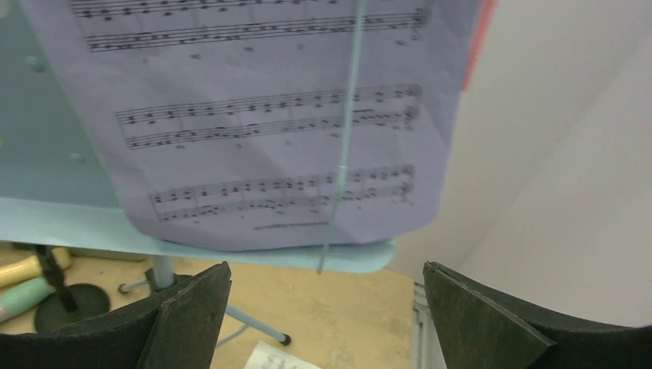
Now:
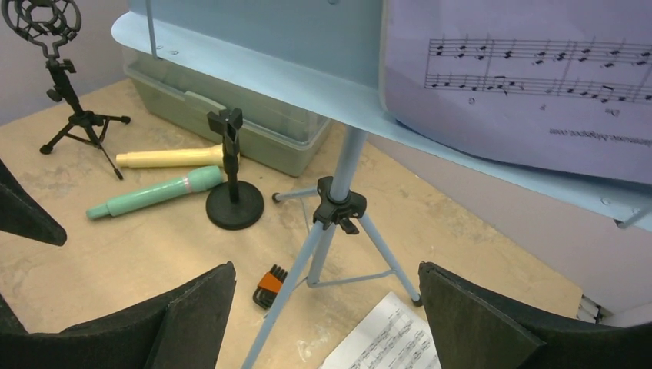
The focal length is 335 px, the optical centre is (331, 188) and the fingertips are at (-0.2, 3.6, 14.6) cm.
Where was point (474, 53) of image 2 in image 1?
[183, 196]
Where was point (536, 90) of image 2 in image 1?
[232, 209]
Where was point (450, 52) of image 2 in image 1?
[166, 199]
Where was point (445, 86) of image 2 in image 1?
[174, 218]
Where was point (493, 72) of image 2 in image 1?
[201, 204]
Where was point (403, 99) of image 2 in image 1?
[153, 230]
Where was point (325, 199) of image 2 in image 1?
[153, 289]
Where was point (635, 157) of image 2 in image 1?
[309, 232]
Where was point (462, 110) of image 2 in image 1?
[194, 228]
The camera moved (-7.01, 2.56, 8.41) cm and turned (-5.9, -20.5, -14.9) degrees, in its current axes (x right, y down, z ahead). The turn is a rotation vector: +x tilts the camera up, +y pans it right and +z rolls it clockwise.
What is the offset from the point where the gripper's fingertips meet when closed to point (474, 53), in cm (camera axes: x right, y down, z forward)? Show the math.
Same point in image 1: (183, 196)
Lens distortion: small
With the camera's turn undone = (183, 196) rotated by (5.9, 20.5, 14.9) degrees = (317, 142)
Parallax in x = 317 − 474 = -157 px
Pixels from centre = 317 − 331 = -14 px
Depth = (focal length × move right − pixels from centre × move ahead) ÷ parallax = (335 × (-7.01) − (-14) × 8.41) ÷ (-157) = (-2348.35 − (-117.74)) ÷ (-157) = -2230.61 ÷ (-157) = 14.2 cm
Right of the camera = (x − centre x) × depth ÷ focal length = (474 − 331) × 14.2 ÷ 335 = 6.1 cm
Down from the camera = (y − centre y) × depth ÷ focal length = (53 − 188) × 14.2 ÷ 335 = -5.7 cm
From the fingertips = (right, down, depth) − fingertips = (6.1, -5.7, 14.2) − (-0.2, 3.6, 14.6) = (6.3, -9.3, -0.4) cm
Would the fingertips close on that exact spot? no
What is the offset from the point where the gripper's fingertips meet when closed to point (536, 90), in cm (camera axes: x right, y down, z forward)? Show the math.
Same point in image 1: (232, 209)
Lens distortion: small
With the camera's turn undone = (232, 209) rotated by (5.9, 20.5, 14.9) degrees = (356, 164)
Parallax in x = 356 − 536 = -180 px
Pixels from centre = 356 − 331 = 25 px
Depth = (focal length × move right − pixels from centre × move ahead) ÷ parallax = (335 × (-7.01) − 25 × 8.41) ÷ (-180) = (-2348.35 − 210.25) ÷ (-180) = -2558.6 ÷ (-180) = 14.2 cm
Right of the camera = (x − centre x) × depth ÷ focal length = (536 − 331) × 14.2 ÷ 335 = 8.7 cm
Down from the camera = (y − centre y) × depth ÷ focal length = (90 − 188) × 14.2 ÷ 335 = -4.2 cm
From the fingertips = (right, down, depth) − fingertips = (8.7, -4.2, 14.2) − (-0.2, 3.6, 14.6) = (8.9, -7.8, -0.4) cm
Would the fingertips close on that exact spot? no
